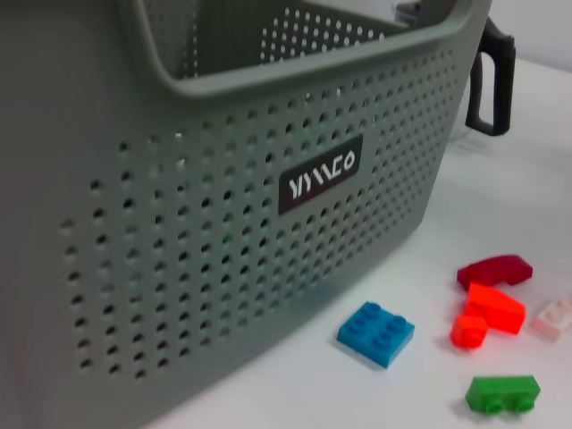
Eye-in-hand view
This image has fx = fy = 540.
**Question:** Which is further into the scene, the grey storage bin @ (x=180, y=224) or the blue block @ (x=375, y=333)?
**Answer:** The blue block is deeper.

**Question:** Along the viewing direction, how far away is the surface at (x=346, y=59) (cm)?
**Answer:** Its depth is about 20.8 cm.

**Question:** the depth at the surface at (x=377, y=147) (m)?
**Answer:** 0.275 m or so.

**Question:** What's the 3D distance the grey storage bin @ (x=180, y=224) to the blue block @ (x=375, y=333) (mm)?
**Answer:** 149 mm

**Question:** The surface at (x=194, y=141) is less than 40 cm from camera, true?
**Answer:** yes

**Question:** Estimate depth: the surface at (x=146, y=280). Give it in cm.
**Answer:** 19.7 cm, roughly.

